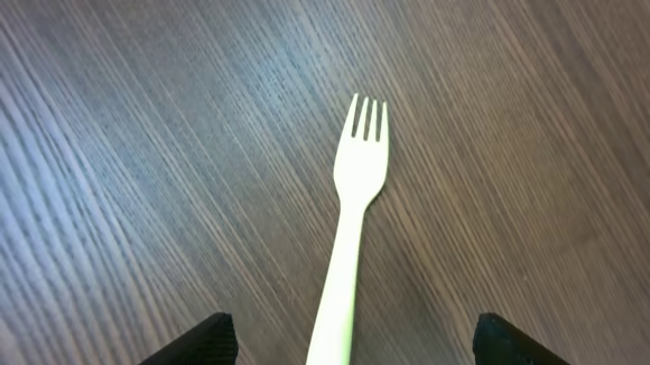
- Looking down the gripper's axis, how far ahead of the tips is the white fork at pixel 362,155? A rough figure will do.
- 10 cm.
